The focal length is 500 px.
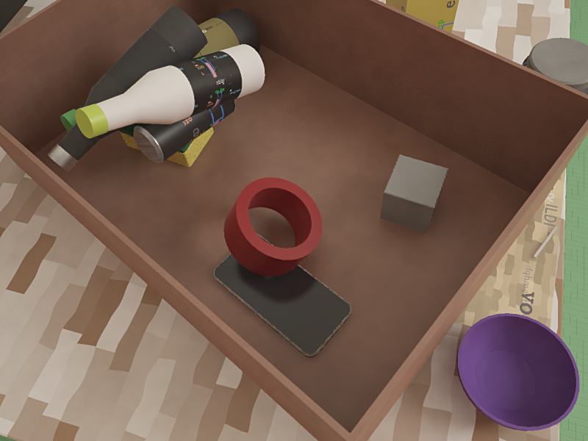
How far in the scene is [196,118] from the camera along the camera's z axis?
63.1 centimetres

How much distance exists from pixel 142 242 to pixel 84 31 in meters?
0.302

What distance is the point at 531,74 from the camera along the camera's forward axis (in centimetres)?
51.5

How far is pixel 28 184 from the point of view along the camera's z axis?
70.7cm

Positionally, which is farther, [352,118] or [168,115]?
[352,118]

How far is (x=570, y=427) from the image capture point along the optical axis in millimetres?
1172

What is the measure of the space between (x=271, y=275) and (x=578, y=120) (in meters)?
0.363

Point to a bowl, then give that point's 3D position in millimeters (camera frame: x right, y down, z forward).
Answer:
[517,372], at (233, 158, 525)

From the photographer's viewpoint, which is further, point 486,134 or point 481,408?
point 486,134

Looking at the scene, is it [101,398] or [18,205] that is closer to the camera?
[101,398]

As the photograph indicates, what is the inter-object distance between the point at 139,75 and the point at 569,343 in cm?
120.8

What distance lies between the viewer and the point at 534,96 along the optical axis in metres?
0.531

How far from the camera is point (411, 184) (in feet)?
1.918

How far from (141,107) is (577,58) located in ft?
1.593

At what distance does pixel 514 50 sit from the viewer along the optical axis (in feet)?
2.532

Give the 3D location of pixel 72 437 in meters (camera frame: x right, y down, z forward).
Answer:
(-0.232, 0.228, 0.529)

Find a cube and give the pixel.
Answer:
[412, 193]

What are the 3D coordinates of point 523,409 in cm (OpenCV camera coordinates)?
(22.9, 18.9, 50.3)

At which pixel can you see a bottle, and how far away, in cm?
(178, 91), 54.0 cm

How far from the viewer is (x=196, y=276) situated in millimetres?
610
